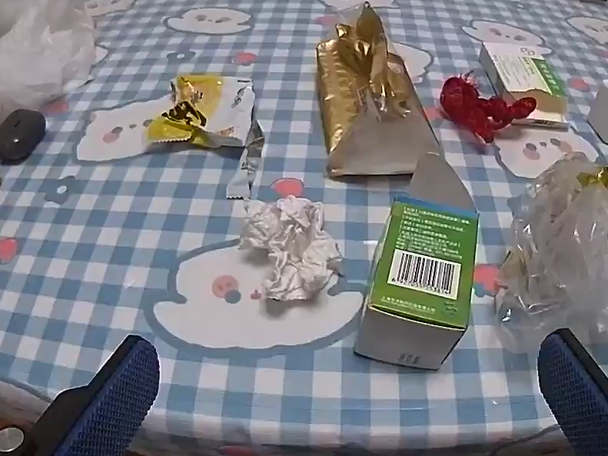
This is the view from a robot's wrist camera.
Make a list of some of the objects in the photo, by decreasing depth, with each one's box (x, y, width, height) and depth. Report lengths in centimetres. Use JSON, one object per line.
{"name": "green and white box", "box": [480, 43, 89, 85], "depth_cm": 40.3}
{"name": "red crumpled wrapper", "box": [440, 75, 97, 69], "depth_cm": 37.1}
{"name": "yellow snack wrapper", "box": [145, 74, 119, 124], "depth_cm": 36.8}
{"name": "gold foil bag", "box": [317, 5, 123, 172], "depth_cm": 28.9}
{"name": "crumpled white tissue", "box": [240, 197, 102, 104], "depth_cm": 26.9}
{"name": "green and white box", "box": [354, 154, 124, 216], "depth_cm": 20.7}

